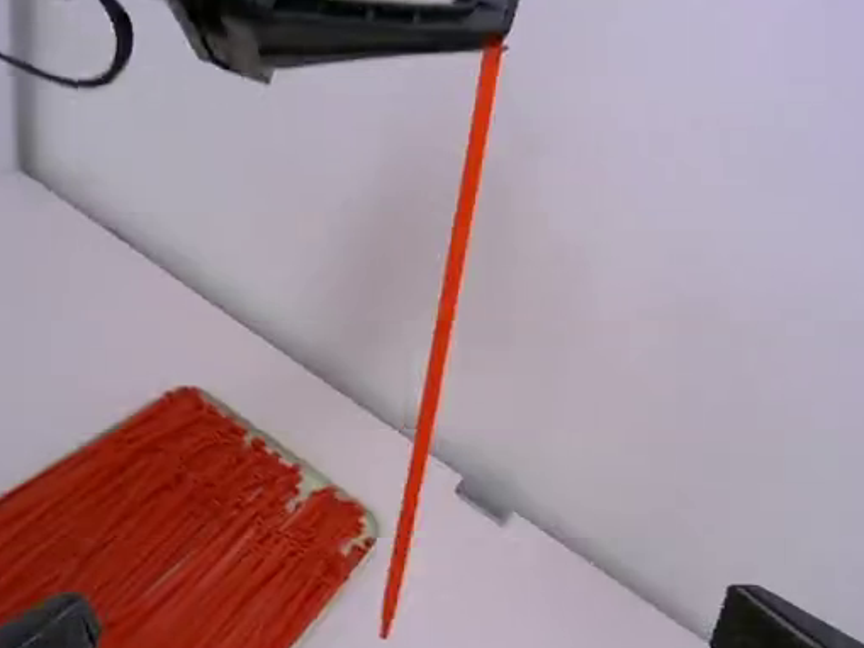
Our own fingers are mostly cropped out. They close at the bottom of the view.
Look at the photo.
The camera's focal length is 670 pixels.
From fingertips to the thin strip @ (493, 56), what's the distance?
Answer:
Roughly 189 mm
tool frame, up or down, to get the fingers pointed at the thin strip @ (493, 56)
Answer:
Up
